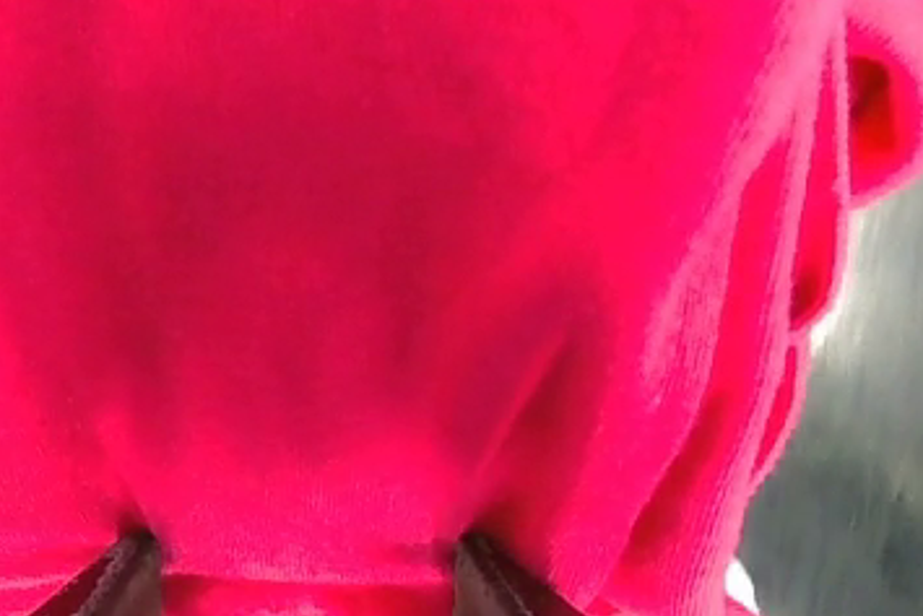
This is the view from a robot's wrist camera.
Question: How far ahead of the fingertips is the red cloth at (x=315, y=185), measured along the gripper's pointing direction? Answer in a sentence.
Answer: Along where the gripper points, the separation between its tips and the red cloth is 0.011 meters.

